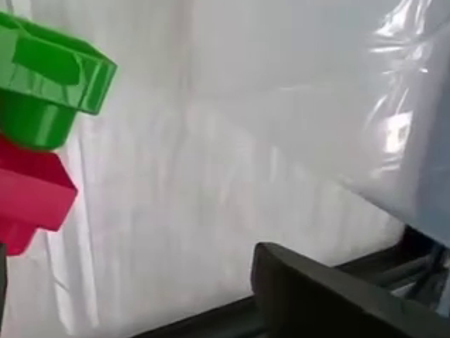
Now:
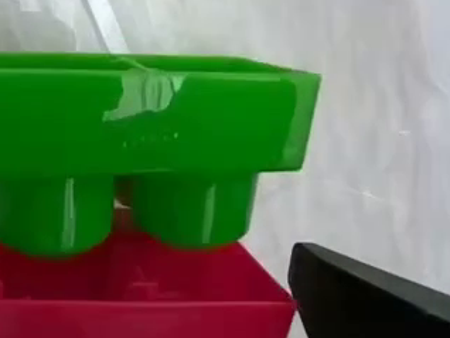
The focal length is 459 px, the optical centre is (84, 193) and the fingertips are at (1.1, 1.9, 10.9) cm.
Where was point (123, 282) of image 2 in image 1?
out of view
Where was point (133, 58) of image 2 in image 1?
[22, 21]
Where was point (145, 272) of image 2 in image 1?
out of view
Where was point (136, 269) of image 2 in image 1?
out of view
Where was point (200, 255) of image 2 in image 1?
[31, 154]
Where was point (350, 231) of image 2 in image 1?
[129, 174]
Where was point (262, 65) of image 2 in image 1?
[92, 50]
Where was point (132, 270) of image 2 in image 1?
out of view
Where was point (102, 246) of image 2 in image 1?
out of view
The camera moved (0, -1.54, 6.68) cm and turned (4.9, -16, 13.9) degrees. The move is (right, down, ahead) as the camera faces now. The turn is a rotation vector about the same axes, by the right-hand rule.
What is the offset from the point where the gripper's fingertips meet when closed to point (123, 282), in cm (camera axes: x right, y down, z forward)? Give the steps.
Match in image 1: out of view, so can't triangulate
Depth by eye: about 9.0 cm
Right of the camera = (x - centre x) * depth / focal length = (123 - 84) * 9.0 / 459 = 0.8 cm
Down from the camera = (y - centre y) * depth / focal length = (282 - 193) * 9.0 / 459 = 1.7 cm
From the fingertips = (right, down, depth) - fingertips = (0.8, 1.7, 9.0) - (1.1, 1.9, 10.9) = (-0.3, -0.2, -1.9) cm
Between the fingers? yes
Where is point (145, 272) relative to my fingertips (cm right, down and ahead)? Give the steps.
Match in image 1: out of view, so can't triangulate
Depth by eye: about 9.3 cm
Right of the camera = (x - centre x) * depth / focal length = (145 - 84) * 9.3 / 459 = 1.2 cm
Down from the camera = (y - centre y) * depth / focal length = (272 - 193) * 9.3 / 459 = 1.6 cm
From the fingertips = (right, down, depth) - fingertips = (1.2, 1.6, 9.3) - (1.1, 1.9, 10.9) = (0.1, -0.3, -1.6) cm
Between the fingers? yes
